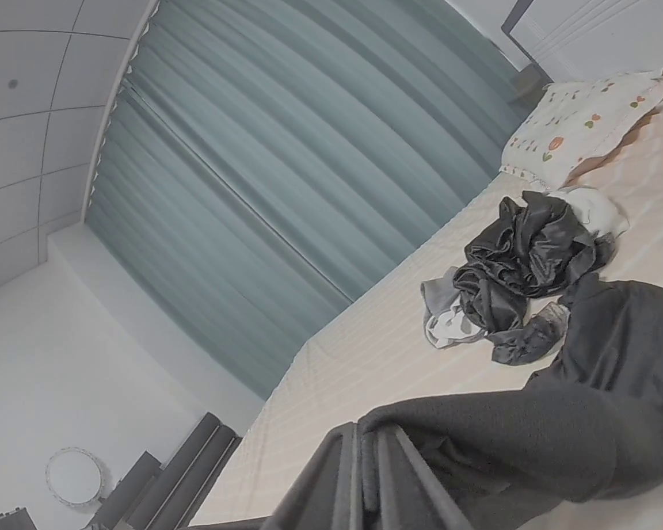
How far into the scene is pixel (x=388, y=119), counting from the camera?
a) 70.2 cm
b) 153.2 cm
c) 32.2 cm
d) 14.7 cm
b
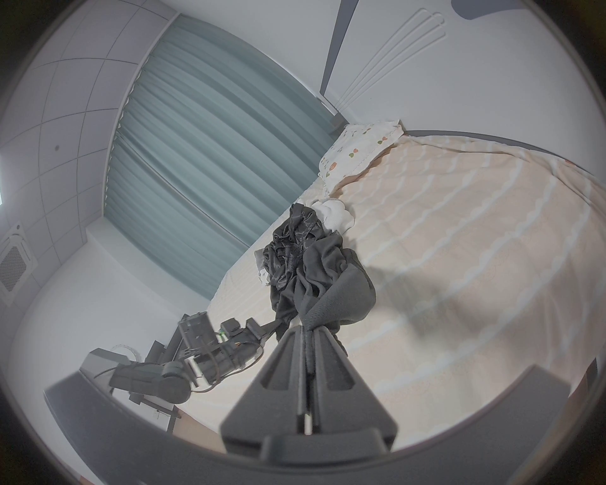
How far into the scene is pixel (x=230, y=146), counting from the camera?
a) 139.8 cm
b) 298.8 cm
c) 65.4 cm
a
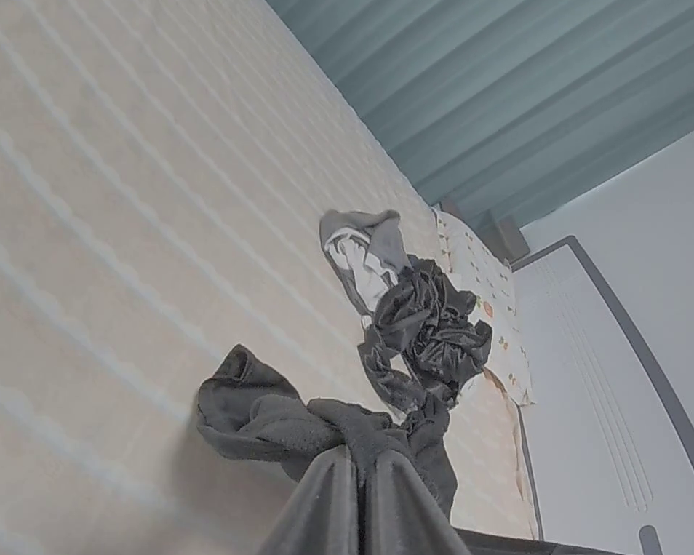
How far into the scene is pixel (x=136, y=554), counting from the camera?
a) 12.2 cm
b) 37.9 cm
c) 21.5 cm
c
